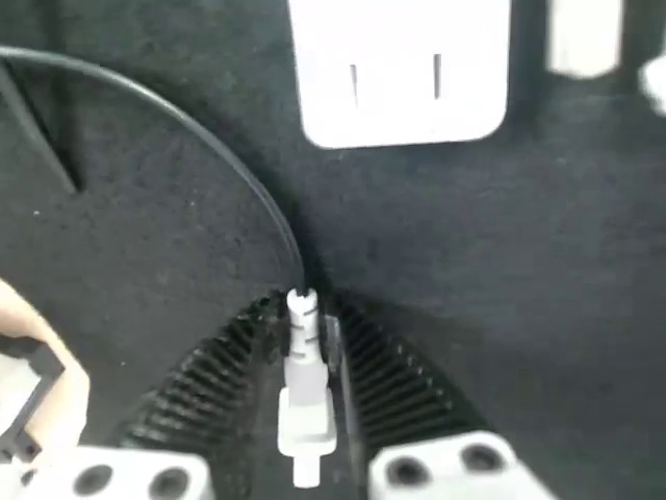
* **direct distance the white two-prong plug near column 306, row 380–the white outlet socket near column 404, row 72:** 8.3 cm
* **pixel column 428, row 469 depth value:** 7.5 cm
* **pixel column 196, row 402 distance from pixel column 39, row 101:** 8.4 cm
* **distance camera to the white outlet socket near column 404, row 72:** 9.4 cm
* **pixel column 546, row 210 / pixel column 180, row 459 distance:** 8.9 cm
